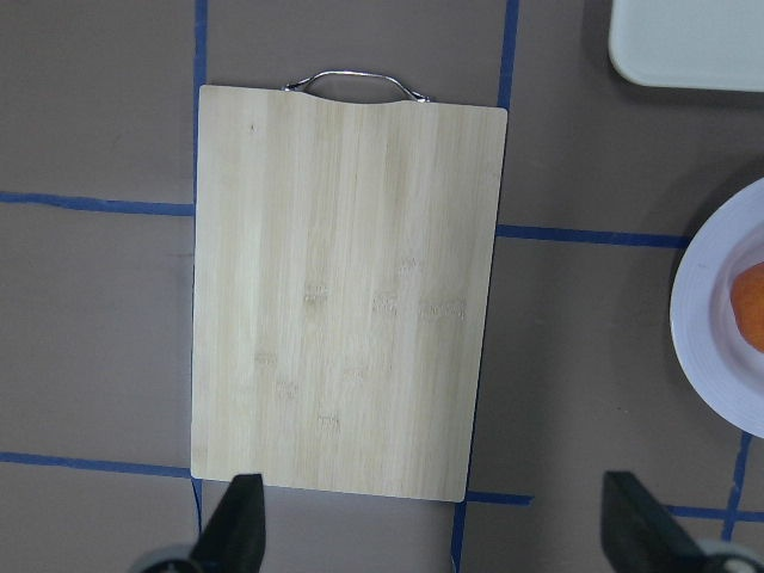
Query: Alignment to the orange, two components please: lateral and vertical.
Result: 264 millimeters right, 20 millimeters up
Query: Quick one: depth of the plate at (720, 363)?
Result: Around 452 millimeters
Query: Tell me the distance from the camera to the orange.
Result: Around 426 millimeters
Query: Compared with the jaws, is the plate at (720, 363) on the left or the right?
Result: Right
